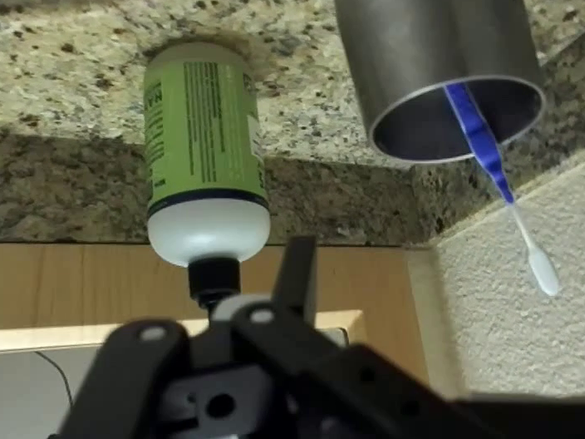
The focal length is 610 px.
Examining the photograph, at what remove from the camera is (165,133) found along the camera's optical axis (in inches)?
13.67

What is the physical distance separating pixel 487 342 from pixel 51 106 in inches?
14.88

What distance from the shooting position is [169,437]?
11.5 centimetres

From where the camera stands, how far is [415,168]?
579mm

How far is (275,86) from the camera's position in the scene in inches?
16.74

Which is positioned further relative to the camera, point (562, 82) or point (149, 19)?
point (562, 82)

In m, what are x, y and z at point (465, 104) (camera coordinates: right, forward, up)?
(0.082, 0.280, 0.055)

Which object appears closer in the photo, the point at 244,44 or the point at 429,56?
the point at 429,56

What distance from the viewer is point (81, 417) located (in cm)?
9.4

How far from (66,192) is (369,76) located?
0.275m

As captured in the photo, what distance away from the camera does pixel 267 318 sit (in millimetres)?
117

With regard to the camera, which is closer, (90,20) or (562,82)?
(90,20)

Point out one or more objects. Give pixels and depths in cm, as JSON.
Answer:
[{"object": "rounded steel cup", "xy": [433, 12], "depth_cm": 24.9}]

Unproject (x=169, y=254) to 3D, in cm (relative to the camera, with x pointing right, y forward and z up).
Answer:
(-6.6, 34.5, -1.9)

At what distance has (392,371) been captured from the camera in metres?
0.093

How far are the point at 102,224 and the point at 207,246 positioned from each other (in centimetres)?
15.0

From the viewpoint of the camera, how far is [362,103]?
0.881 ft

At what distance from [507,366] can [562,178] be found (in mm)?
160
